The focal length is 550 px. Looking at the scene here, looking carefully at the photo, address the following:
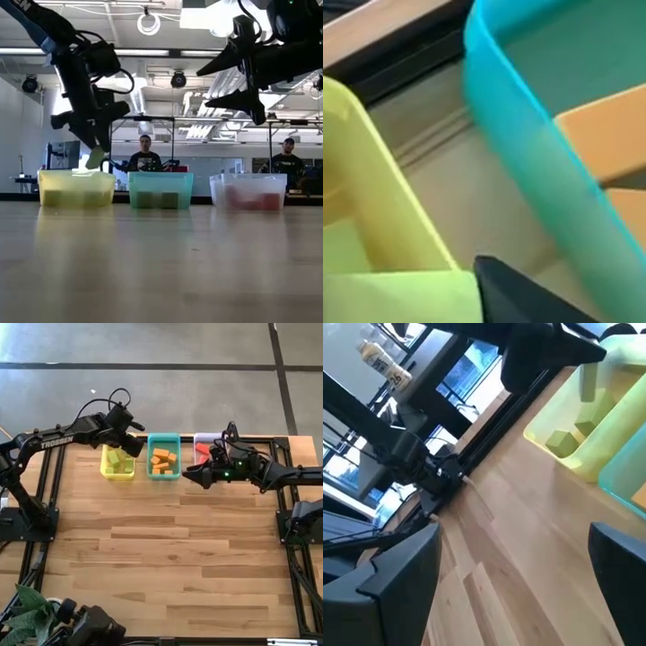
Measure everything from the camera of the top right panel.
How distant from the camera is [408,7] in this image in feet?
0.778

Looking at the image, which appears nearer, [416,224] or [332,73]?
[416,224]

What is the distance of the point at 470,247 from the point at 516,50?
0.090 meters

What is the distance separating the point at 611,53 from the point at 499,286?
19.4cm

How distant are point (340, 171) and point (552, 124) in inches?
3.40

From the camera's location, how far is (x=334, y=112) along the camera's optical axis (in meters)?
0.178

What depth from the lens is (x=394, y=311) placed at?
0.301 feet

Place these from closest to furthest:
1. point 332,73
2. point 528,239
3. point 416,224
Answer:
1. point 416,224
2. point 332,73
3. point 528,239

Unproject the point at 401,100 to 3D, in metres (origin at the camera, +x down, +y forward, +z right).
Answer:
(-0.027, 0.239, -0.036)

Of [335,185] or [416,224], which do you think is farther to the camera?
[335,185]

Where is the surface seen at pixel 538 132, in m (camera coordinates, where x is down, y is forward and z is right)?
(-0.009, 0.195, 0.017)

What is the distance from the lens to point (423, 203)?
0.753 ft

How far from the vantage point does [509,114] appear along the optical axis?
0.209m

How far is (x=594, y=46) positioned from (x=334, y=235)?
14.3 centimetres

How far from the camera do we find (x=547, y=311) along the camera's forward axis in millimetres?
85

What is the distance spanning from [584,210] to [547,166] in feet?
0.065

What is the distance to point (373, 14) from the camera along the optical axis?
0.779 ft

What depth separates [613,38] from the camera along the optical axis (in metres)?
0.270

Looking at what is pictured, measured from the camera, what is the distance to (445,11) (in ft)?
0.784

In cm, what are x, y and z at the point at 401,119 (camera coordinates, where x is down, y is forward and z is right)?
(-1.8, 23.7, -3.6)

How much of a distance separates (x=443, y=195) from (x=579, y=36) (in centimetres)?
9.6

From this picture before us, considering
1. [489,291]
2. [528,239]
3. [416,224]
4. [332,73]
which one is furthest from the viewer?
[528,239]

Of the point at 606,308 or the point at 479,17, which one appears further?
the point at 606,308
